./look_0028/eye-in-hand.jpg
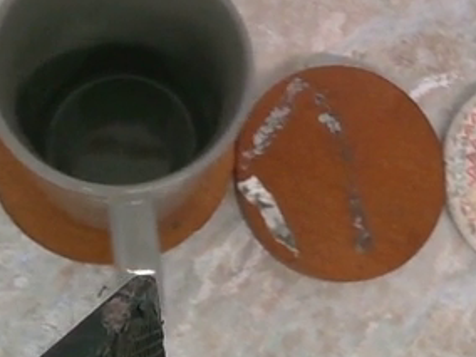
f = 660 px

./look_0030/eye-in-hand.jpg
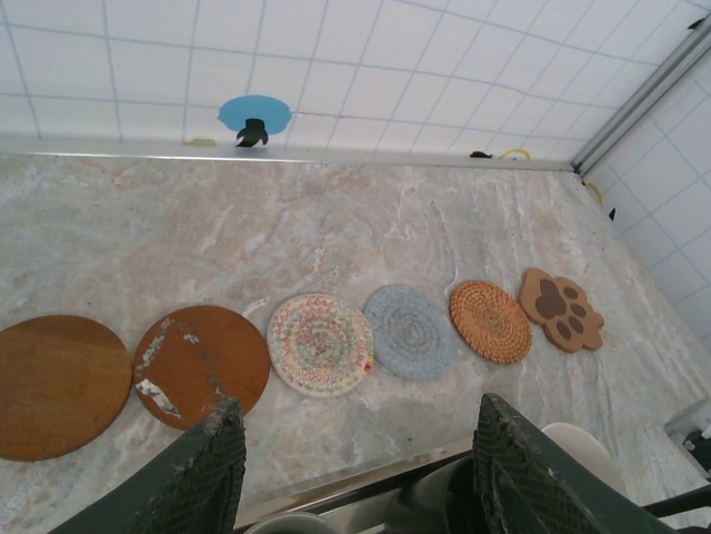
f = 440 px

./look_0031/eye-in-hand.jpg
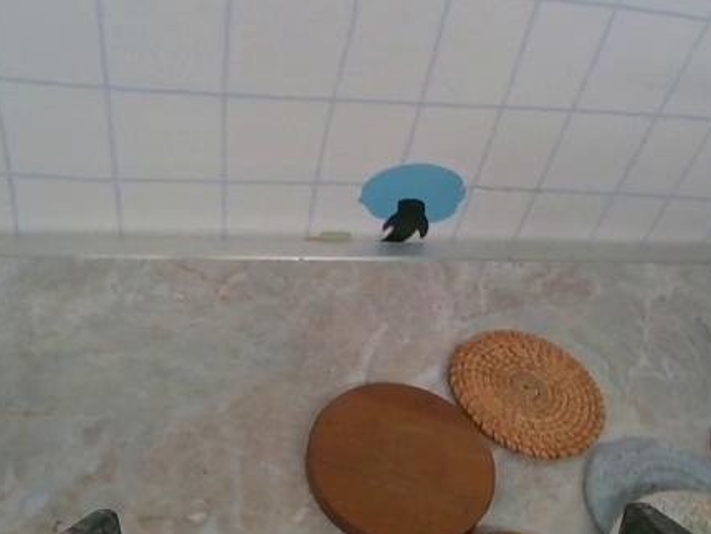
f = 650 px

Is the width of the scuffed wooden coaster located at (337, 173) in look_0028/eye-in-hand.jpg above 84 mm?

Yes.

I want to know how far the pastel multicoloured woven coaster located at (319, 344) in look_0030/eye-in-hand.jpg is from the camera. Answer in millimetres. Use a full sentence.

The image puts the pastel multicoloured woven coaster located at (319, 344) in look_0030/eye-in-hand.jpg at a depth of 414 mm.

